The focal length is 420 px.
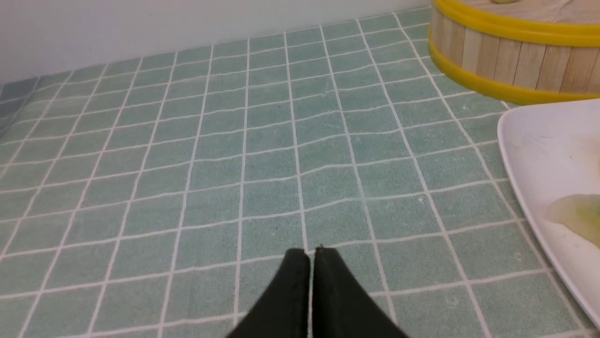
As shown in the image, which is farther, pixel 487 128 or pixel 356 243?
pixel 487 128

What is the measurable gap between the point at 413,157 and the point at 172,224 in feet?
0.649

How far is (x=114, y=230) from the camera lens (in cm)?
33.1

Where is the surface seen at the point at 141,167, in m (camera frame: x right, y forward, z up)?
(-0.145, 0.385, 0.006)

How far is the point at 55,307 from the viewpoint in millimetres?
284

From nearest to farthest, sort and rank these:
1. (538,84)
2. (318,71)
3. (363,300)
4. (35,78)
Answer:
(363,300)
(538,84)
(318,71)
(35,78)

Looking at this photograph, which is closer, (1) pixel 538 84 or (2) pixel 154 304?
(2) pixel 154 304

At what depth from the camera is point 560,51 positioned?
1.091ft

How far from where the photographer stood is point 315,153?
1.194 ft

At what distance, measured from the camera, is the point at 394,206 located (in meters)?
0.307

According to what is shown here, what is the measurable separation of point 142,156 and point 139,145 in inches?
0.76

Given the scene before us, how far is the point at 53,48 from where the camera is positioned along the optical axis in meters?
0.540

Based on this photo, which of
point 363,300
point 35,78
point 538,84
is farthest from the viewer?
point 35,78

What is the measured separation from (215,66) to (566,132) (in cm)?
37.1

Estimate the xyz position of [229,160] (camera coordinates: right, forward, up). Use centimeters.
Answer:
(-6.4, 37.4, 1.2)

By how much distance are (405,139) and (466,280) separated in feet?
0.467

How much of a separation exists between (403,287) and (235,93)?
288 millimetres

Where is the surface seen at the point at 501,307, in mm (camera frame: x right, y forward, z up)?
(113, 240, -75)

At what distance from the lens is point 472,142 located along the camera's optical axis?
34.4 cm

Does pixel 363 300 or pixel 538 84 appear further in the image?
pixel 538 84

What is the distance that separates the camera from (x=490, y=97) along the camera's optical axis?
1.280 ft

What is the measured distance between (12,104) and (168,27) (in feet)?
0.680

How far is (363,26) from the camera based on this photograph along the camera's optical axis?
537 mm
